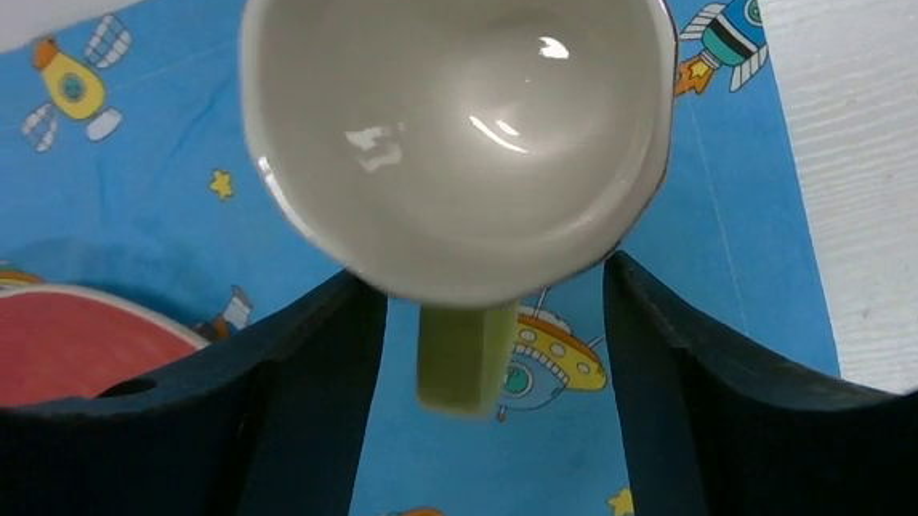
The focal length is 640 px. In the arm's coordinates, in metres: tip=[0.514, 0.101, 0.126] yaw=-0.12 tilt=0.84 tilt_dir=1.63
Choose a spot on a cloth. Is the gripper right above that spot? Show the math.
Cloth: pixel (136, 199)
Going straight down, the gripper lands at: (493, 269)
Error right in the image ~ -0.169 m
Error up in the image ~ 0.012 m
Image right, in the arm's axes = (cos(yaw), sin(yaw)) = (cos(-0.12), sin(-0.12)) = (0.993, -0.120)
Image up, in the arm's axes = (-sin(yaw), cos(yaw)) = (0.120, 0.993)
Move = error right * image right + error up * image up = -0.169 * (0.993, -0.120) + 0.012 * (0.120, 0.993) = (-0.166, 0.032) m
Target = tip + move = (0.514, 0.101) + (-0.166, 0.032) = (0.348, 0.133) m
Length of the move = sqrt((-0.166)**2 + 0.032**2) = 0.169 m
Lined up (within 0.02 m)? 0.169 >= 0.02, so no
